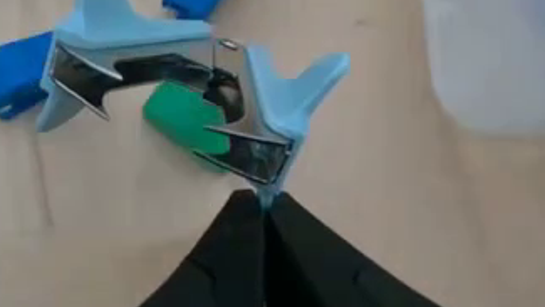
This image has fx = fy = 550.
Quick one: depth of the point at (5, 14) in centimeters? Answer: 20.3
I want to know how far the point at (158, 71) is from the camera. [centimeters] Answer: 11.0
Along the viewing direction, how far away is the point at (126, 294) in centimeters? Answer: 19.3
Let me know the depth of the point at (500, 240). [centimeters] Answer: 22.2
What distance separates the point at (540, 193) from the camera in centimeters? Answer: 23.0
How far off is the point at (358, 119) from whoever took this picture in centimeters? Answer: 22.1
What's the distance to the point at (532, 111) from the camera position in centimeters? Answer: 23.6
